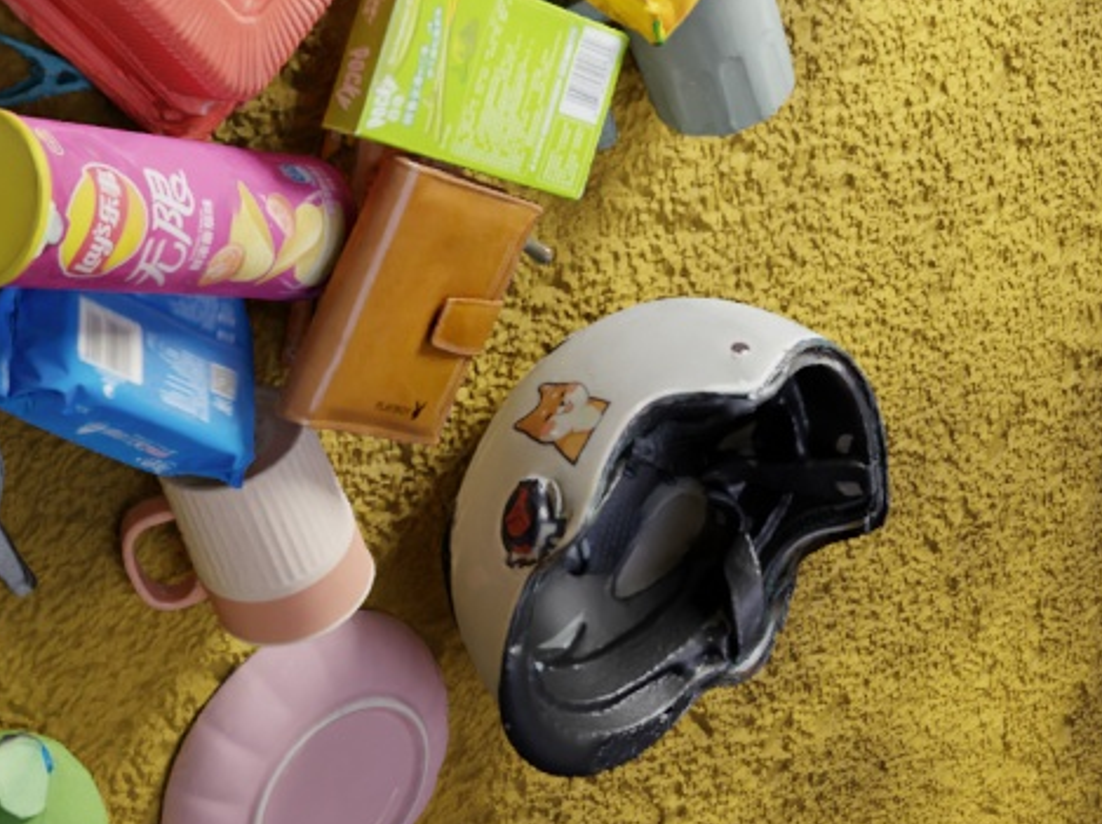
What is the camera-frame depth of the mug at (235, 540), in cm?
106.4
